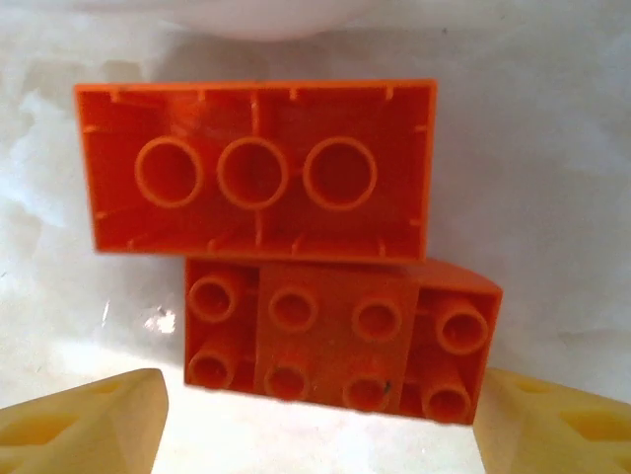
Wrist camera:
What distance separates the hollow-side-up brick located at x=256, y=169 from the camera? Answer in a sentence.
From where the picture was taken, the hollow-side-up brick located at x=256, y=169 is about 0.079 m away.
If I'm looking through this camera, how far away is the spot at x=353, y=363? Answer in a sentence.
Looking through the camera, the spot at x=353, y=363 is about 0.079 m away.
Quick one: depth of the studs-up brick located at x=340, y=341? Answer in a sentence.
The distance between the lens and the studs-up brick located at x=340, y=341 is 0.078 m.
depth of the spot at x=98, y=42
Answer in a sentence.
The spot at x=98, y=42 appears at a camera distance of 0.088 m.
